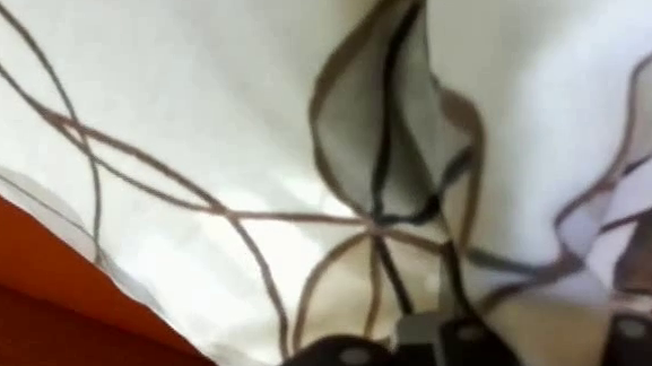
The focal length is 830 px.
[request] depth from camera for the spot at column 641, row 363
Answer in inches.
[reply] 4.6 inches
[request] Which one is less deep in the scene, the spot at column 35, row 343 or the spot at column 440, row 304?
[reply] The spot at column 440, row 304
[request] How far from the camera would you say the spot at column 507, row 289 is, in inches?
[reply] 5.2 inches
